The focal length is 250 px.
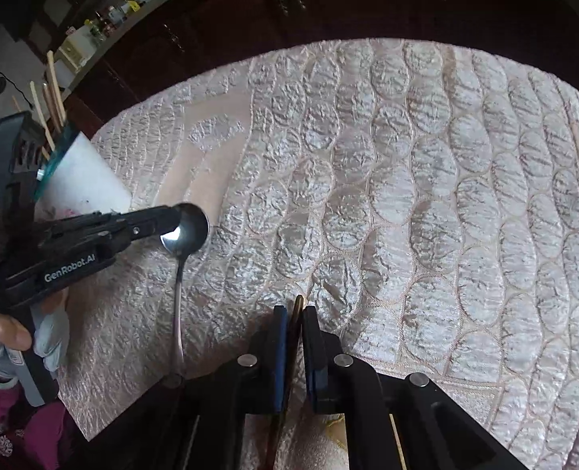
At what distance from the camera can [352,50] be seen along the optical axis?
0.155 meters

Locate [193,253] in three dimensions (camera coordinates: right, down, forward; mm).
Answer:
(-71, 13, 173)

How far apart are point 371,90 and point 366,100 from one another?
10 millimetres

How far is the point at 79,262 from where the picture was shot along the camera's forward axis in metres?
0.088

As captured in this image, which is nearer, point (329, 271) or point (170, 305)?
point (329, 271)

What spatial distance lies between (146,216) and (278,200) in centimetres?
9.6

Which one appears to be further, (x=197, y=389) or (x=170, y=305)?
(x=170, y=305)

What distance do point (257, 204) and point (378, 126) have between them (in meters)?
0.103

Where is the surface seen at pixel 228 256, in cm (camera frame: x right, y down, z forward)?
(-4.1, 1.4, 16.1)

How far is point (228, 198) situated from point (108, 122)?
1.228ft

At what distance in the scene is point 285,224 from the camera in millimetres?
157

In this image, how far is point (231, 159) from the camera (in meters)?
0.201

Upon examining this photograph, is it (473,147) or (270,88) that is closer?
(473,147)

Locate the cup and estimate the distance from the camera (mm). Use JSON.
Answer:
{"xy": [83, 178], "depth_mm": 180}

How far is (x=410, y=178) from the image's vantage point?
0.139 m

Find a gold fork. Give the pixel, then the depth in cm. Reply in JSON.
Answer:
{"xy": [297, 304], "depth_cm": 12.8}

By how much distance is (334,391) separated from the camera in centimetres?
6.7

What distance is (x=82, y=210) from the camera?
0.188 metres

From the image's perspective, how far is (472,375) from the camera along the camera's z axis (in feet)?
0.263

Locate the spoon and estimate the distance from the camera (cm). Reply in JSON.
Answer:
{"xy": [187, 230], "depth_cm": 17.5}
